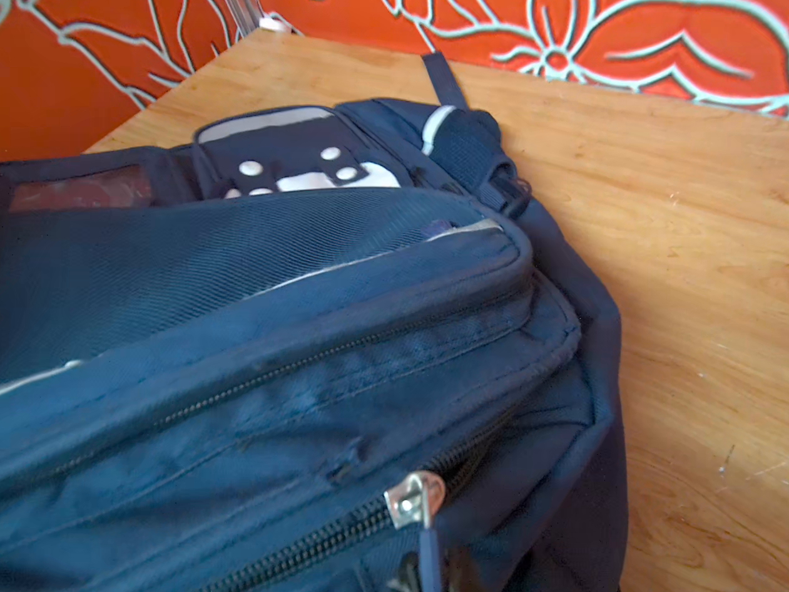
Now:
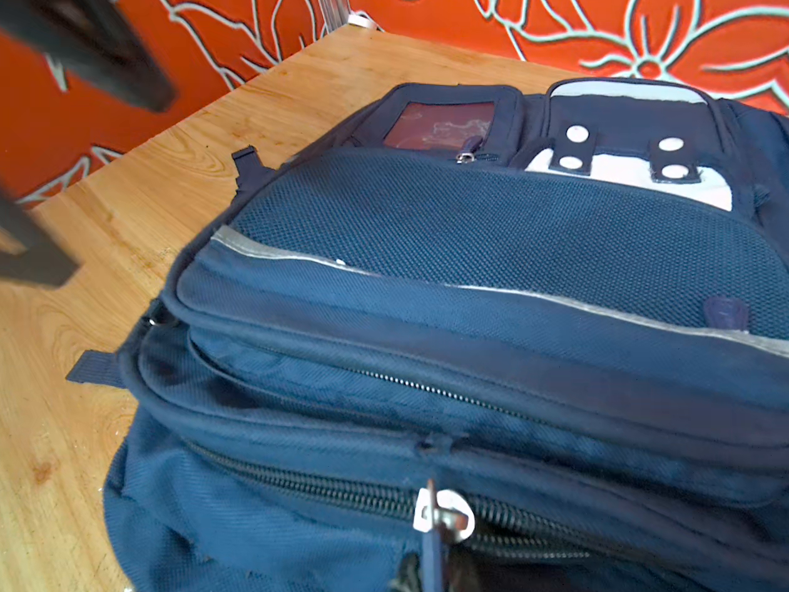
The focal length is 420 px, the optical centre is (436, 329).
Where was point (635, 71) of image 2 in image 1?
[544, 62]
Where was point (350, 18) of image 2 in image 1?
[261, 21]
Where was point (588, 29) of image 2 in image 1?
[493, 22]
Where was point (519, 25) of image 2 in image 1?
[427, 21]
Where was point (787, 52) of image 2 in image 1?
[681, 37]
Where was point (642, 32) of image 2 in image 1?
[545, 23]
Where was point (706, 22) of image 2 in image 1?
[603, 10]
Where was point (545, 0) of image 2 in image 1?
out of view
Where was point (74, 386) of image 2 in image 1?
out of view
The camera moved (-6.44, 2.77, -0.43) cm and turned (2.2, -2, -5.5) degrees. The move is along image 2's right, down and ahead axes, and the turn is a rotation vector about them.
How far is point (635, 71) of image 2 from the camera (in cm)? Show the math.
Same point in image 1: (544, 62)
Lens distortion: small, but non-square pixels can throw off triangulation
Depth by eye ≈ 47.2 cm
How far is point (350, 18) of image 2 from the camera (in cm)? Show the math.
Same point in image 1: (261, 21)
Lens distortion: small, but non-square pixels can throw off triangulation
Depth by eye ≈ 69.0 cm
